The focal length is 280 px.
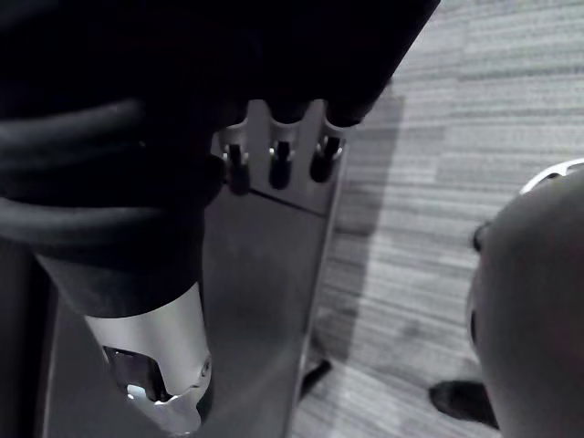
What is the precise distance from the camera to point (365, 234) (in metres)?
0.60

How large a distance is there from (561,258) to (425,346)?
45.1cm

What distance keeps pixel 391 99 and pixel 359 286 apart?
408 mm

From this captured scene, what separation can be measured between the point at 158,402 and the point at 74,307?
0.04m

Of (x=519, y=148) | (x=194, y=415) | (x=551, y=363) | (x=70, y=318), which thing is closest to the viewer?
(x=194, y=415)

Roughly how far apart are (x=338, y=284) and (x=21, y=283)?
1.862ft

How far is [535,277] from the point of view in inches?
6.12

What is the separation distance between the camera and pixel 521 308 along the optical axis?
0.520 ft

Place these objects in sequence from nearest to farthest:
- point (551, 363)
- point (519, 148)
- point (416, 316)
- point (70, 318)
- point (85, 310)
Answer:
point (85, 310) < point (551, 363) < point (70, 318) < point (519, 148) < point (416, 316)

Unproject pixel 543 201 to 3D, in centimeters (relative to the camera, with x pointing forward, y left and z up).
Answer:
(16.8, -15.8, 1.6)

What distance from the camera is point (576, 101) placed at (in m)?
0.42

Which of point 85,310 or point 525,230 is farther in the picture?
point 525,230

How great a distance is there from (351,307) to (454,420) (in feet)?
0.86

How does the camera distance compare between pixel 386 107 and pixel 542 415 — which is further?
pixel 386 107

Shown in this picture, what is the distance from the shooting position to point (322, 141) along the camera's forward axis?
5.06 inches

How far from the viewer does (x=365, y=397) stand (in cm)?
58.3

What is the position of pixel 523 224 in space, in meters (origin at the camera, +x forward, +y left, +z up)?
(0.172, -0.149, 0.002)

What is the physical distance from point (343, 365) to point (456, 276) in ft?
1.01

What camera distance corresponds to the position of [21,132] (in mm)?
39

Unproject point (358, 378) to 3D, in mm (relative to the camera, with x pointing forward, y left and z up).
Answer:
(595, -157, -327)

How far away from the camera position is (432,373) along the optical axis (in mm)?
515

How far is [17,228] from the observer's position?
47 millimetres

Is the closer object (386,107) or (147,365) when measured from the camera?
(147,365)
